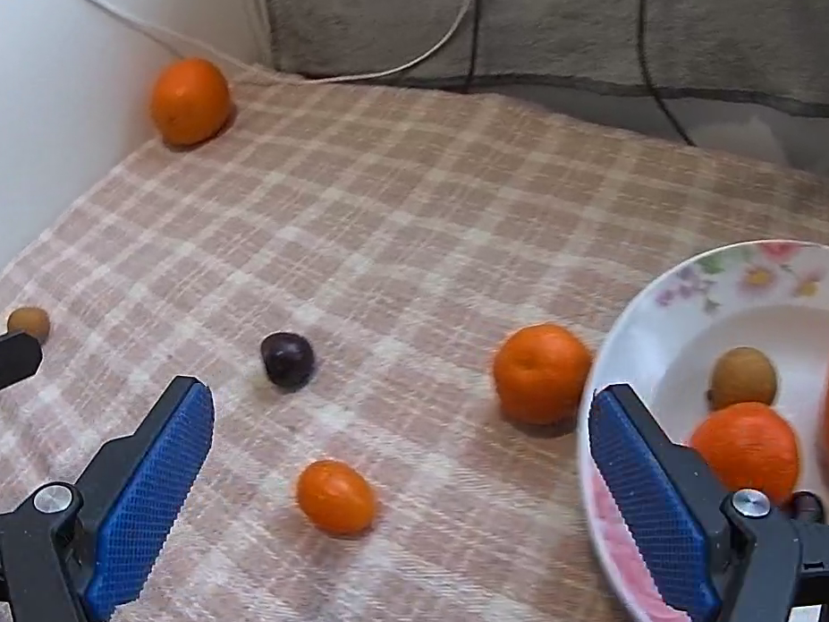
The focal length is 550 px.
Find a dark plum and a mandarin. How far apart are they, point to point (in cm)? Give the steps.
Dark plum: at (289, 360), depth ≈ 22.5 cm
Mandarin: at (538, 374), depth ≈ 18.1 cm
Difference across the image ≈ 9.4 cm
Depth difference = 22.5 - 18.1 = 4.4 cm
Total distance = √(difference across the image² + depth difference²) = √(9.4² + 4.4²) = 10.4 cm
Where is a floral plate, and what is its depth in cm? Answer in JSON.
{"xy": [689, 292], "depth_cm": 19.1}
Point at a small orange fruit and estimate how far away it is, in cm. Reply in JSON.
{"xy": [335, 498], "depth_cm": 16.8}
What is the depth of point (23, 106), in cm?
32.8
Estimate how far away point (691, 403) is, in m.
0.177
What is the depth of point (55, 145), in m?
0.360
